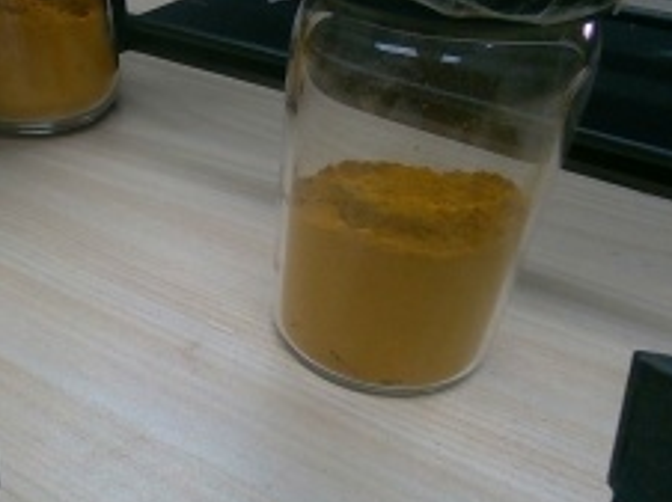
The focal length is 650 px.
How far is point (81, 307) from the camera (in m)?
0.178
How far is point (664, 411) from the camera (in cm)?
7.9
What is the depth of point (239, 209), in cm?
21.8
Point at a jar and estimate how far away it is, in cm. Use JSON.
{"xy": [435, 96], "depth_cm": 11.2}
